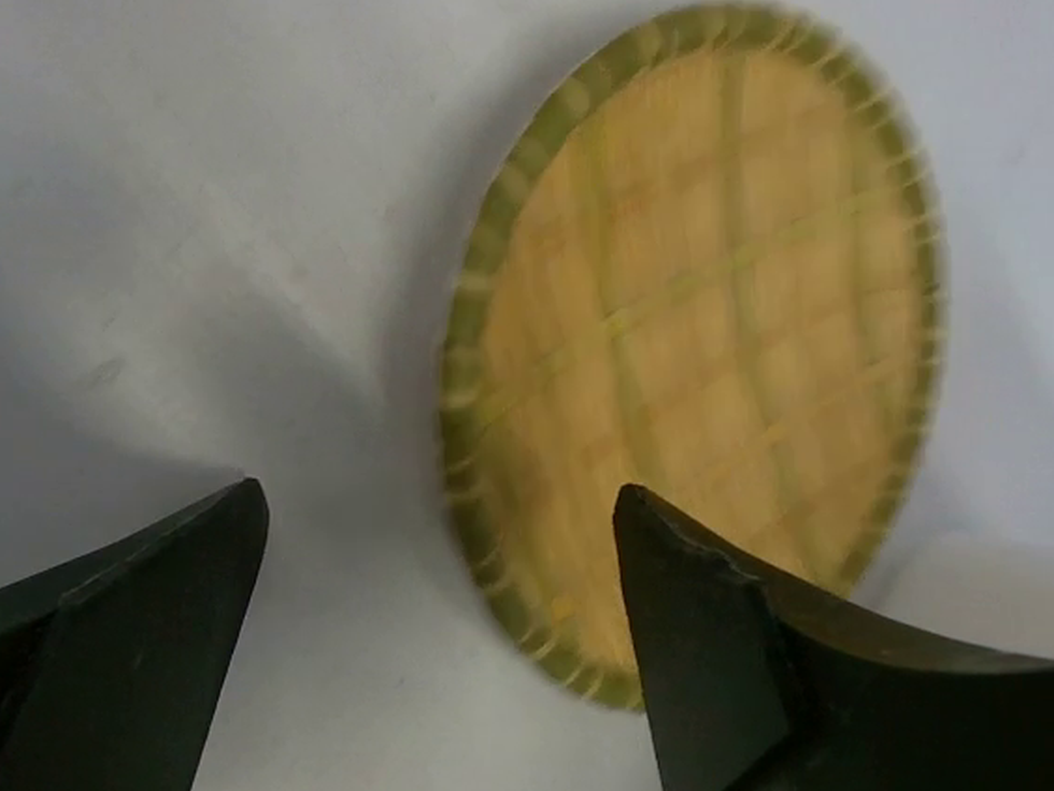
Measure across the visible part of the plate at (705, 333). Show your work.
Physical span ≈ 17.2 cm
Edges: (604, 704), (777, 9)
Apparent span = √((777 − 604)² + (704 − 9)²) = 716 px
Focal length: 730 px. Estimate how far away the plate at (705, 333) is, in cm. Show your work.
Depth = focal length × physical span / apparent span = 730 × 17.2 / 716 = 17.5 cm
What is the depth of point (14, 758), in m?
0.071
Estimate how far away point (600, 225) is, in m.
0.165
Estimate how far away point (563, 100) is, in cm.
14.5
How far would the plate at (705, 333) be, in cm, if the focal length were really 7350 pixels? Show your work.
Depth = focal length × physical span / apparent span = 7350 × 17.2 / 716 = 176.6 cm
